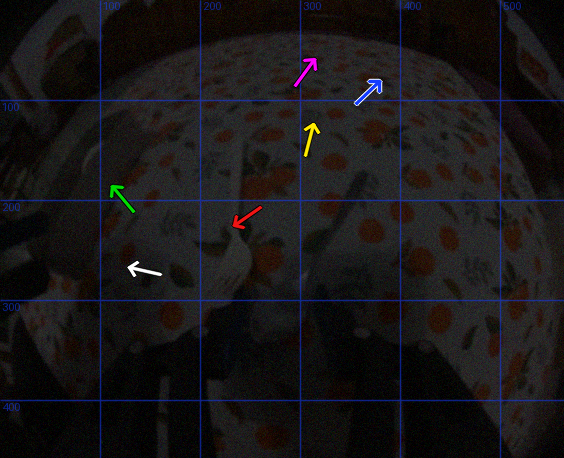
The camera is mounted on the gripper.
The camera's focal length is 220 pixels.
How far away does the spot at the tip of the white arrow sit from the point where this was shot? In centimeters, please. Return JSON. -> {"result_cm": 15.2}
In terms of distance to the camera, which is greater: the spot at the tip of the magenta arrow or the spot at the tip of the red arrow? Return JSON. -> {"result": "spot at the tip of the magenta arrow"}
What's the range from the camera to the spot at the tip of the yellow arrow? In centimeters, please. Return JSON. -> {"result_cm": 19.1}
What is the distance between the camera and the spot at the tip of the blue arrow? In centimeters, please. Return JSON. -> {"result_cm": 22.5}
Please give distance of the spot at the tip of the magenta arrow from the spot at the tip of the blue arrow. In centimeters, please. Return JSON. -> {"result_cm": 12.3}
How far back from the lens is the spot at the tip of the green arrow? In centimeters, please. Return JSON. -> {"result_cm": 18.3}
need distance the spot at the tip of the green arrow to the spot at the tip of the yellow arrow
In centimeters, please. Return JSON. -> {"result_cm": 22.5}
